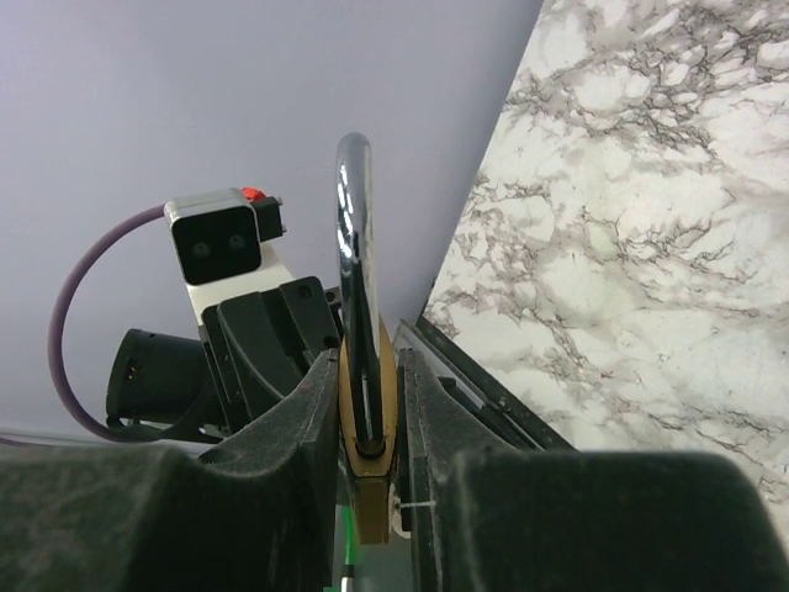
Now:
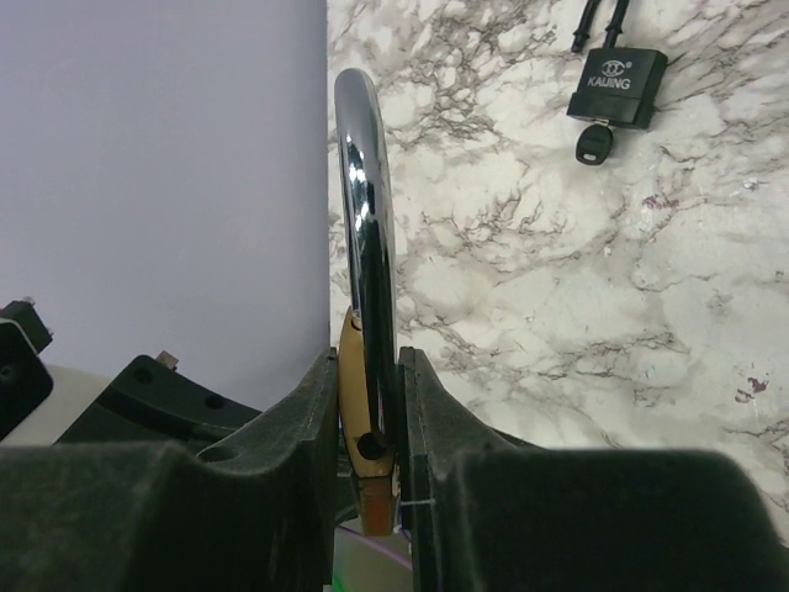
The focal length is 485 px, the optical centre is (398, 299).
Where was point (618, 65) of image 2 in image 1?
out of view
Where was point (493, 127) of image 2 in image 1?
[708, 144]
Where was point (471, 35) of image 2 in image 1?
[726, 35]
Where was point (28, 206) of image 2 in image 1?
[217, 69]
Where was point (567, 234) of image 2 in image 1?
[751, 287]
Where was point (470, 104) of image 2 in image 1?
[690, 111]
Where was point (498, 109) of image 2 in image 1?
[724, 126]
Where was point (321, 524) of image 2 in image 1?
on the gripper
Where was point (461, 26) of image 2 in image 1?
[717, 22]
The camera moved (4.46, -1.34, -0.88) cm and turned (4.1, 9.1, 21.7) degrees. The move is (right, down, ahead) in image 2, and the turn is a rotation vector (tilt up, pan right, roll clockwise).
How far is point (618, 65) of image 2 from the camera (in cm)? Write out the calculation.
Match in image 1: out of view, so can't triangulate
Depth by eye ≈ 32.4 cm
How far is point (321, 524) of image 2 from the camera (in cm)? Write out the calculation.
Match in image 1: it moves with the camera, so can't triangulate
Depth by eye ≈ 10.1 cm
